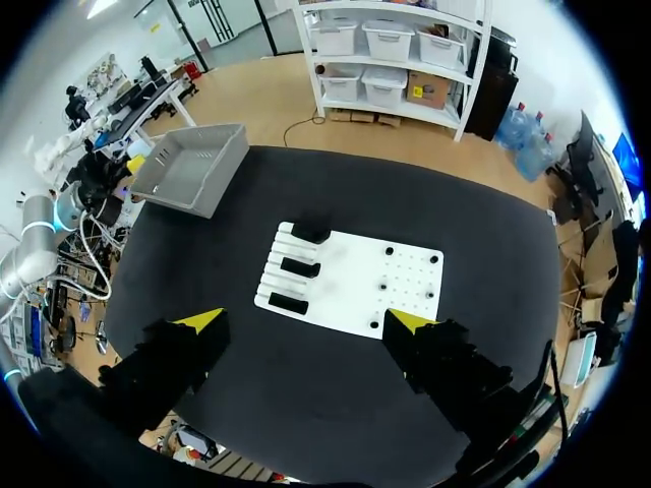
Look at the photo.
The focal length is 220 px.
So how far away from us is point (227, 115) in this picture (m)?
Depth: 1.96 metres.

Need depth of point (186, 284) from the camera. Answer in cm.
It's roughly 39 centimetres from the lens.

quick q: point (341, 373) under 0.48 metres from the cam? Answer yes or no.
yes

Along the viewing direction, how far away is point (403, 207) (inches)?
About 15 inches.

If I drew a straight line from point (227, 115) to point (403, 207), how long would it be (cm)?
232 centimetres

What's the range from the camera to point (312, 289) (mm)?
Approximately 337 millimetres.

